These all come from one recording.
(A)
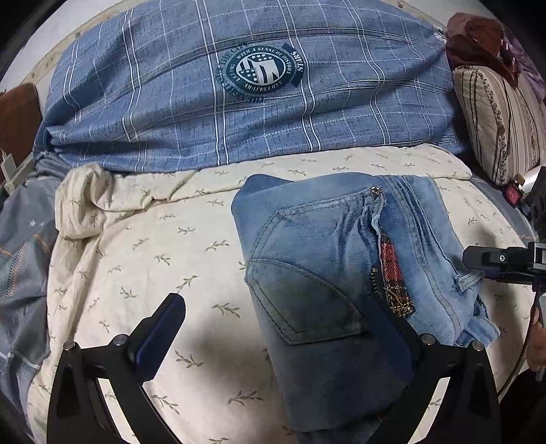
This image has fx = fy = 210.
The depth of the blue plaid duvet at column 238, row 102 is 305 millimeters.
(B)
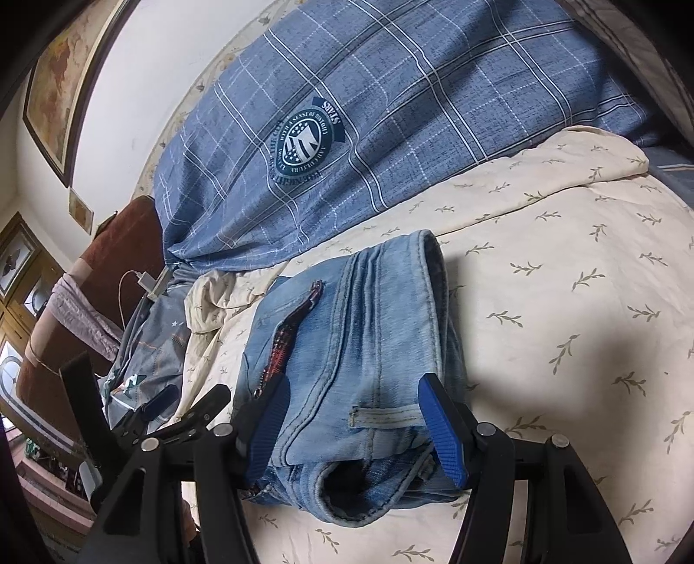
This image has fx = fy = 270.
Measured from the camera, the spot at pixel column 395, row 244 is 194 millimeters away.
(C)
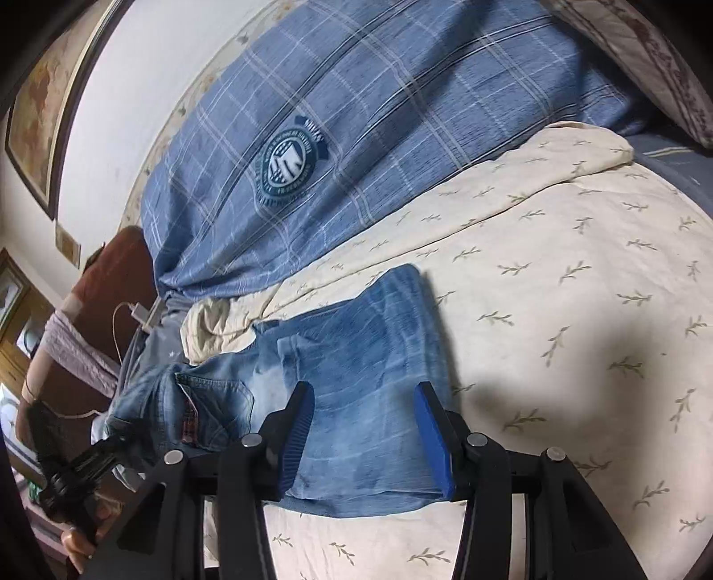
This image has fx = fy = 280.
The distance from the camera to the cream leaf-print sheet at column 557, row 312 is 148 millimeters.
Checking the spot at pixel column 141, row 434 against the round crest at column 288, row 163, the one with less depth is the spot at pixel column 141, row 434.
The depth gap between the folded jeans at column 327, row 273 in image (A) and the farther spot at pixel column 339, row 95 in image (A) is 170 millimeters.
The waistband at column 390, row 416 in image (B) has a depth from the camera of 135 millimeters.
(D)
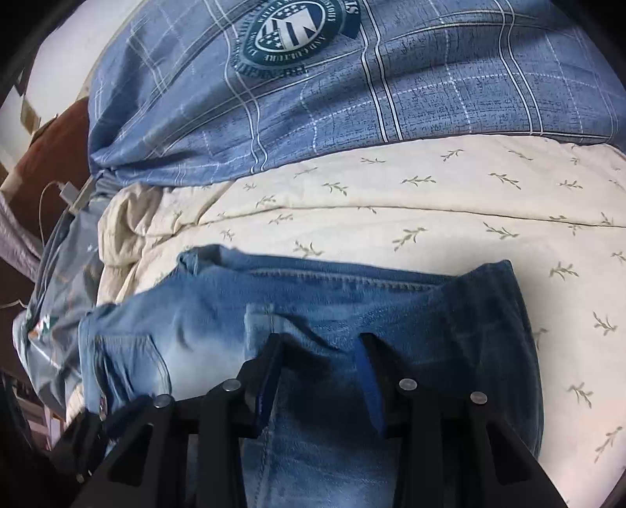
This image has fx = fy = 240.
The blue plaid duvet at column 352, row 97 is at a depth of 196 millimeters.
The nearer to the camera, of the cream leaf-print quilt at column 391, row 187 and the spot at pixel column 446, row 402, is the spot at pixel column 446, row 402.
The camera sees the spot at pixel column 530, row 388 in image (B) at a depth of 129 millimeters.
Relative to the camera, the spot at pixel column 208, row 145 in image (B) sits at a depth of 441 millimeters.
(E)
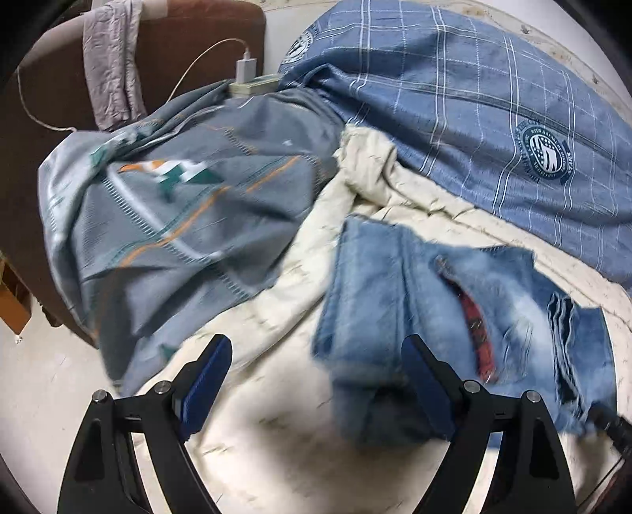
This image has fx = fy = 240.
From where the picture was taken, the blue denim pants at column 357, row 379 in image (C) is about 220 millimeters away.
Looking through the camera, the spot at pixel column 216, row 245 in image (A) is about 225 millimeters away.
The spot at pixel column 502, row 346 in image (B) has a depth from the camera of 157 millimeters.
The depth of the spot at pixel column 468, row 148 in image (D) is 161 millimeters.
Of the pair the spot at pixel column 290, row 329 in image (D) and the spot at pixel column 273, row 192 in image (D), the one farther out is the spot at pixel column 273, row 192 in image (D).
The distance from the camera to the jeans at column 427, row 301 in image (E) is 171 millimeters.
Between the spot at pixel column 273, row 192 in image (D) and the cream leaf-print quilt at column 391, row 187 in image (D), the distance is 117 millimeters.
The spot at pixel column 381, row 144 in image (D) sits 205 millimeters from the camera.
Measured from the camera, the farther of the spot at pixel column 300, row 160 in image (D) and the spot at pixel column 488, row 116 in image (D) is the spot at pixel column 300, row 160 in image (D).
